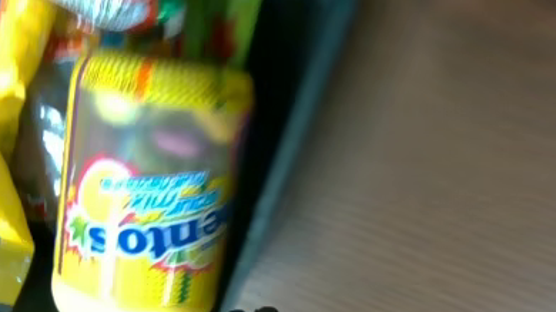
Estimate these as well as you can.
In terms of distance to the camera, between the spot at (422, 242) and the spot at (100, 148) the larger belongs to the spot at (422, 242).
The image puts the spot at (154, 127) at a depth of 13 cm.
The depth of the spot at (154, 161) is 13 cm.
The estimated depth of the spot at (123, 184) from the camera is 13 cm.
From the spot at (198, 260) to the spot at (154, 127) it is 5 cm.
